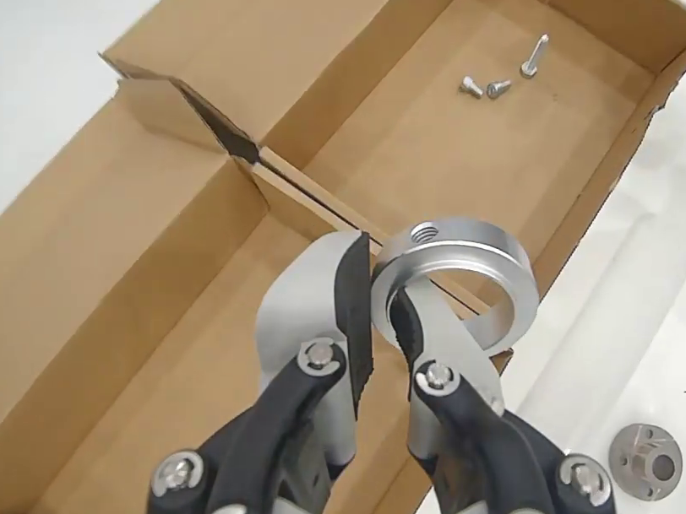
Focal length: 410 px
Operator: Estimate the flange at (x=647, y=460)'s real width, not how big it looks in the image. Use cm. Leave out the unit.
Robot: 4.9
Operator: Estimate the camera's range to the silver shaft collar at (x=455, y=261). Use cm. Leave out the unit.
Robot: 12.2
